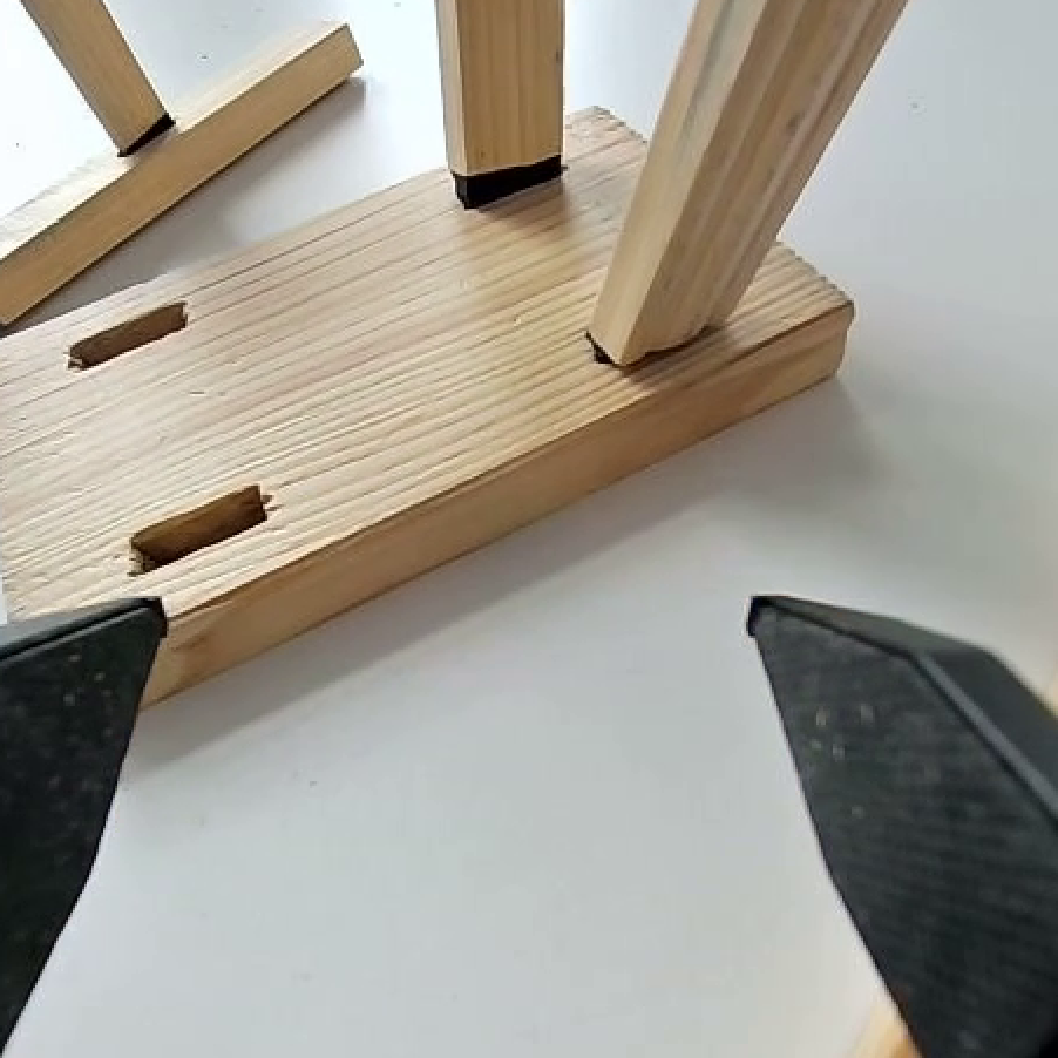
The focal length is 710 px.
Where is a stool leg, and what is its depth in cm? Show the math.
Position in the image: (76, 38)
Edge pixels: (64, 67), (119, 31)
Span in the image = √((119 − 64)² + (67 − 31)²) = 66 px
True span ≈ 2.3 cm
Depth = focal length × true span ÷ span in the image = 710 × 2.3 ÷ 66 = 24.7 cm
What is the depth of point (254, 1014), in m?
0.144
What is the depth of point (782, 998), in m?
0.133
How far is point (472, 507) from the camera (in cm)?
18.3
